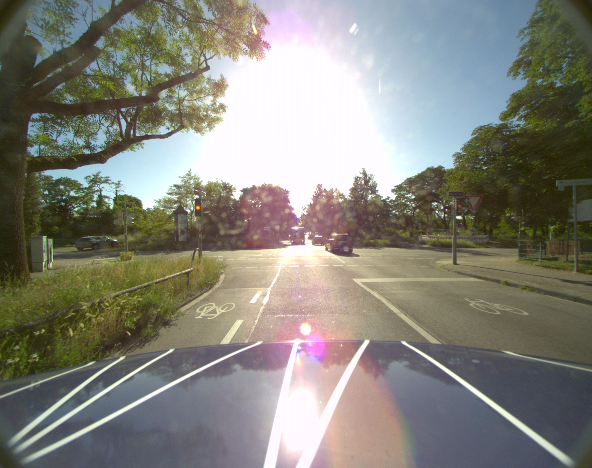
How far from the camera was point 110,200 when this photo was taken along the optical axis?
3794cm

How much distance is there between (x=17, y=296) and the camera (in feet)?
10.4

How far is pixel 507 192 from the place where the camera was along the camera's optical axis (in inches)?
404

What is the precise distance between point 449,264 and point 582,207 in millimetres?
4802

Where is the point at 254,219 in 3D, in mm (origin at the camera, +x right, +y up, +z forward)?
(-7889, 3058, 38726)

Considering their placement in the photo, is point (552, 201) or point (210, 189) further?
point (210, 189)

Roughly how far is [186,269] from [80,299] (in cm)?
309

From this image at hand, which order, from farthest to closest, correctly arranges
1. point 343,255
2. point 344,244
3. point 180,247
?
1. point 180,247
2. point 344,244
3. point 343,255

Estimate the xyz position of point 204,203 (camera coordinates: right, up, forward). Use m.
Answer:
(-15.23, 5.34, 34.37)

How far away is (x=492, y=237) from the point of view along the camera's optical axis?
35.6m

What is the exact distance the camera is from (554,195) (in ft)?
27.8

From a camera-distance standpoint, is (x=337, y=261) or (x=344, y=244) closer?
(x=337, y=261)

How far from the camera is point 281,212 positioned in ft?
137

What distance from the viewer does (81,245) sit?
78.2 ft

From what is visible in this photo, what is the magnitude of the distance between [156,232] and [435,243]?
147 ft

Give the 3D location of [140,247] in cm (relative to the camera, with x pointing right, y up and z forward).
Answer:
(-1797, -130, 2381)

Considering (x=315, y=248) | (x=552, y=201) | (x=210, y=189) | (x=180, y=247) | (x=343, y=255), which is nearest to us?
(x=552, y=201)

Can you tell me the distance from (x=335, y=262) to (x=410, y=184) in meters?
40.7

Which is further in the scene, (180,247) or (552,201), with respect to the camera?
(180,247)

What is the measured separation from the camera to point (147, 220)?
44.2 meters

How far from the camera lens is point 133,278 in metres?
5.10

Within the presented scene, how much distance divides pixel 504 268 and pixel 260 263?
10732 millimetres

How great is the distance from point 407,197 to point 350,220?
14.2 metres
